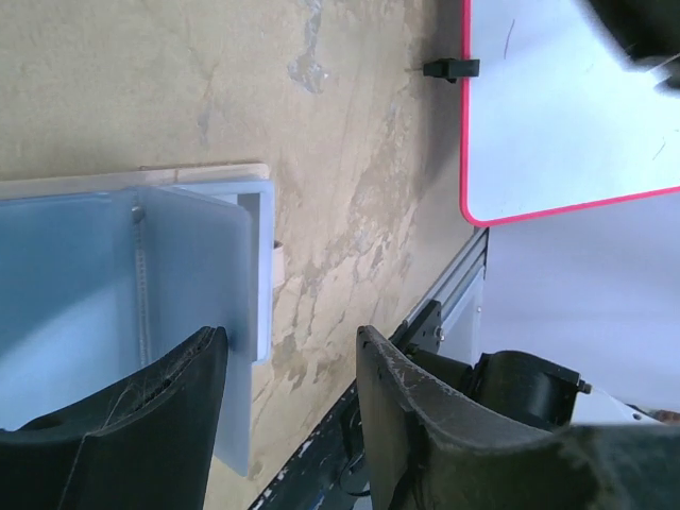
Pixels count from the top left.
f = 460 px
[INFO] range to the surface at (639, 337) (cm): 61
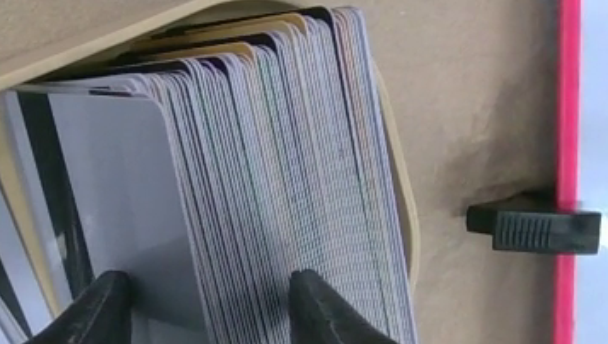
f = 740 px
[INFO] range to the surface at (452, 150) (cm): 25
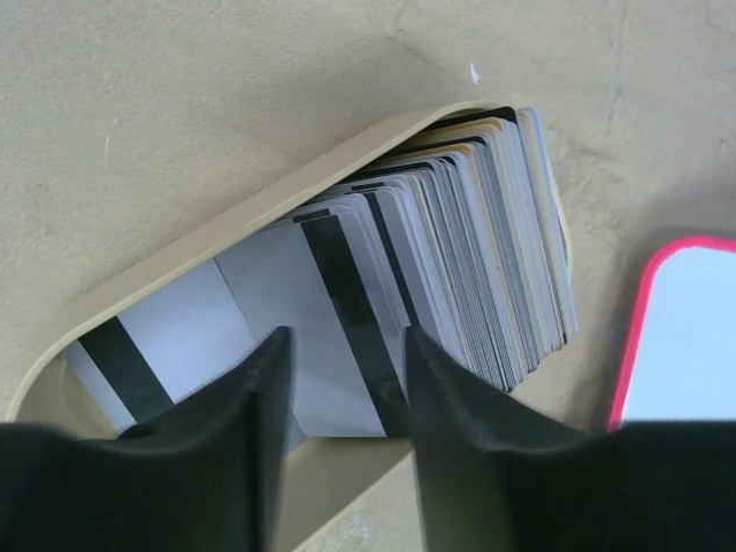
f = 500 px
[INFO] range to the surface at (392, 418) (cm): 16
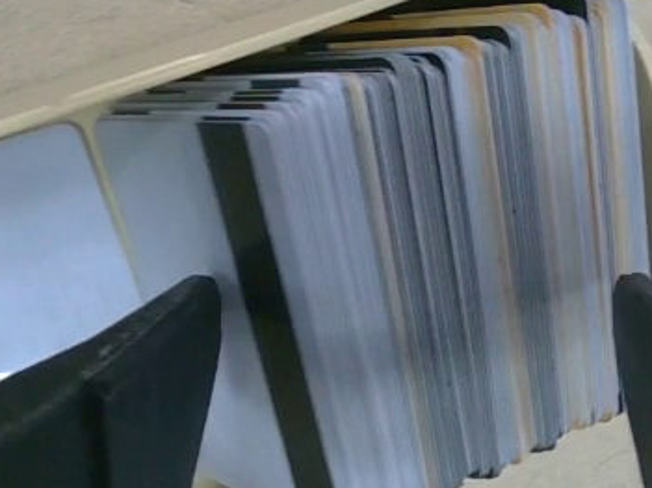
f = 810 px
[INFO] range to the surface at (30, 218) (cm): 17
